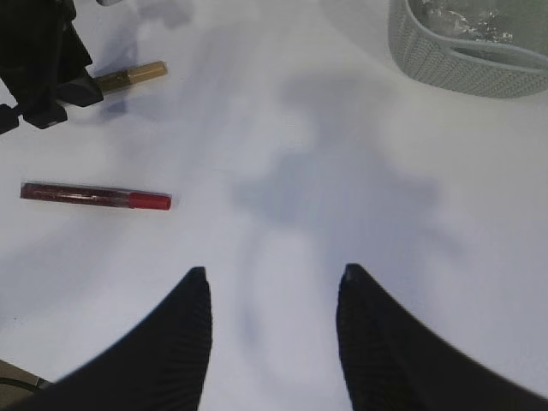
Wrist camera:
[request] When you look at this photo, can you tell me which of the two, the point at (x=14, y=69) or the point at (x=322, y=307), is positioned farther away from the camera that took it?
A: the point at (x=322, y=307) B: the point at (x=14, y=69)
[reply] A
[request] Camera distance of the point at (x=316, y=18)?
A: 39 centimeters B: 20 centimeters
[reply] A
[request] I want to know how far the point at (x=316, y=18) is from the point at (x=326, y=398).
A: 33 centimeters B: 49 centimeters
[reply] A
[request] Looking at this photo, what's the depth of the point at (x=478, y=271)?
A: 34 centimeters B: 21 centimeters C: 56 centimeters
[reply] A
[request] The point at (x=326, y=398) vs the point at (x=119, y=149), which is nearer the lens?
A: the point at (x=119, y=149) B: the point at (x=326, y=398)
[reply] B
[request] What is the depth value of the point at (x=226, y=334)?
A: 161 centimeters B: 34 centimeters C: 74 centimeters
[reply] B
